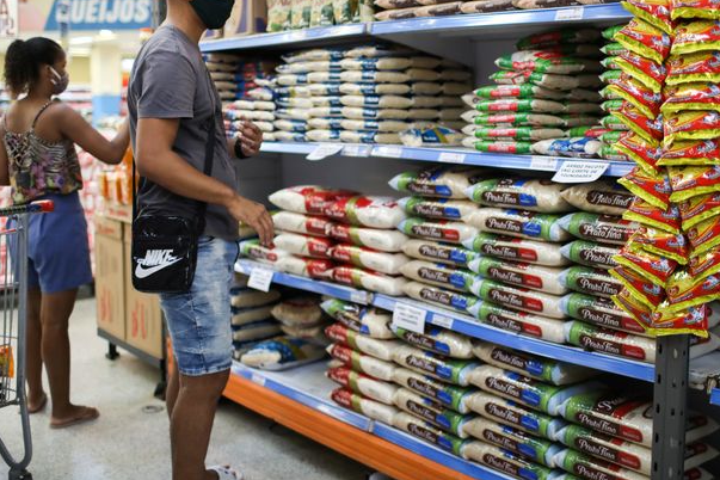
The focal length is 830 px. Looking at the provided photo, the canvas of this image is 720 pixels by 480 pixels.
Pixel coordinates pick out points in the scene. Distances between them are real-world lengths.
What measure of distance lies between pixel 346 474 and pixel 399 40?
6.24 ft

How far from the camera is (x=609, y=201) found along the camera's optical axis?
2.61 m

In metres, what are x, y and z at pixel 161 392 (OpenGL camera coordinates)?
(-1.11, -0.85, -4.73)

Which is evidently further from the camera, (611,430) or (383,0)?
(383,0)

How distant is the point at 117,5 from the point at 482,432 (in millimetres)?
15669

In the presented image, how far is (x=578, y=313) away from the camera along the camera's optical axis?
8.77 ft

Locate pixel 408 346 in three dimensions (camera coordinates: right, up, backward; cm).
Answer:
(20, -44, -340)

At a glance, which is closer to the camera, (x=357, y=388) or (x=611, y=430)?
(x=611, y=430)

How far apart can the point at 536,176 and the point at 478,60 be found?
0.96 metres

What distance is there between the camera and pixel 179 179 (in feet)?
8.45

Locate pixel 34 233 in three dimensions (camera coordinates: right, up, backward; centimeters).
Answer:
(-161, 3, -418)

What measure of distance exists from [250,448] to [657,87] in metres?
2.64

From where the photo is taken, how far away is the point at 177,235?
2685mm

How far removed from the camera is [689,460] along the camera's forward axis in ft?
8.35

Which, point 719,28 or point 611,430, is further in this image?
point 611,430

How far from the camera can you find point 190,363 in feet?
9.42

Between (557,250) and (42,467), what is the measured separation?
2556 millimetres

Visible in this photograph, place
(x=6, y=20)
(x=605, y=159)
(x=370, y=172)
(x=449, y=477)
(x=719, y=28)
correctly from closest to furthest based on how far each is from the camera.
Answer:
(x=719, y=28) < (x=605, y=159) < (x=449, y=477) < (x=370, y=172) < (x=6, y=20)

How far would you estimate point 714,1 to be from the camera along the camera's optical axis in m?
2.04

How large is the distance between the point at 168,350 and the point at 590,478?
2598 millimetres

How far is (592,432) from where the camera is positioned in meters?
2.71

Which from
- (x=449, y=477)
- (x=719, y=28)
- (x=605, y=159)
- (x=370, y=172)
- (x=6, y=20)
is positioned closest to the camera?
(x=719, y=28)

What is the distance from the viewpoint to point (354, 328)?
3.62 m
